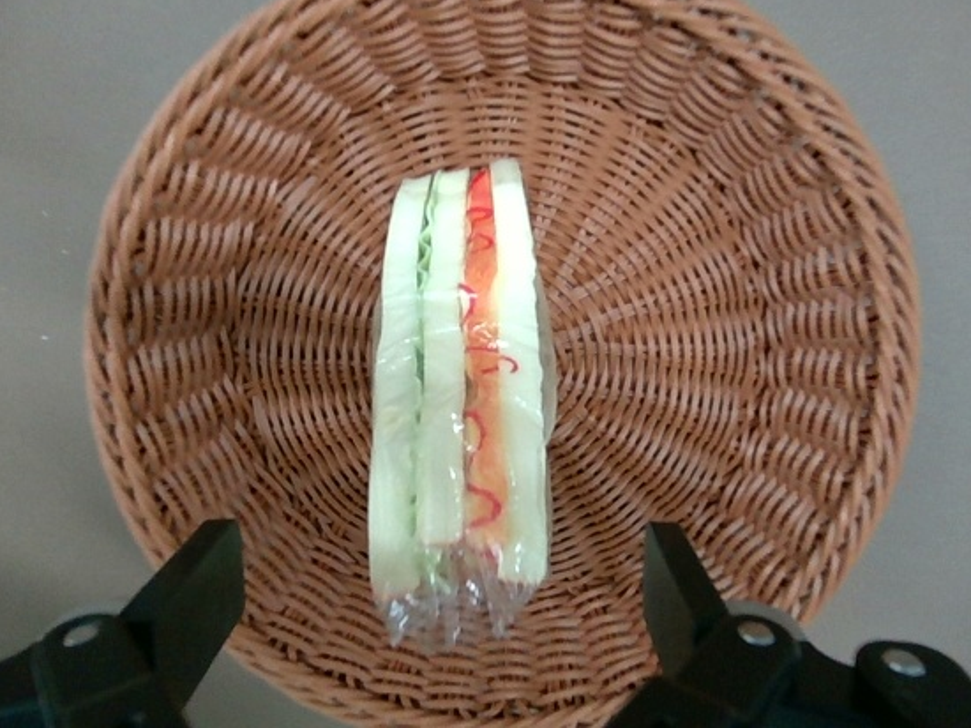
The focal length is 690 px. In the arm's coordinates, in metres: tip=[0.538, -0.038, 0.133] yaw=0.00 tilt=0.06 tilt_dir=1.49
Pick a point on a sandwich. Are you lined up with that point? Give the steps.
Sandwich: at (461, 412)
Spot straight below the gripper: (451, 511)
Offset right in the picture ~ 0.002 m
Offset up in the picture ~ 0.022 m
Picture right, in the arm's axes = (cos(yaw), sin(yaw)) = (cos(0.00), sin(0.00)) = (1.000, 0.000)
Picture up, in the arm's axes = (-sin(yaw), cos(yaw)) = (0.000, 1.000)
Move = offset right * picture right + offset up * picture up = 0.002 * (1.000, 0.000) + 0.022 * (0.000, 1.000) = (0.002, 0.022) m
New position = tip + move = (0.538, -0.038) + (0.002, 0.022) = (0.540, -0.016) m
Distance to move = sqrt(0.002**2 + 0.022**2) = 0.022 m
Lined up (within 0.02 m)? 0.022 >= 0.02, so no
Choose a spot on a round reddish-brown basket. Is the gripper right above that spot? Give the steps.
Round reddish-brown basket: at (724, 324)
Spot straight below the gripper: (451, 511)
Offset right in the picture ~ 0.105 m
Offset up in the picture ~ 0.034 m
Picture right, in the arm's axes = (cos(yaw), sin(yaw)) = (cos(0.00), sin(0.00)) = (1.000, 0.000)
Picture up, in the arm's axes = (-sin(yaw), cos(yaw)) = (0.000, 1.000)
Move = offset right * picture right + offset up * picture up = 0.105 * (1.000, 0.000) + 0.034 * (0.000, 1.000) = (0.105, 0.034) m
New position = tip + move = (0.538, -0.038) + (0.105, 0.034) = (0.643, -0.004) m
Distance to move = sqrt(0.105**2 + 0.034**2) = 0.110 m
Lined up (within 0.02 m)? 0.110 >= 0.02, so no
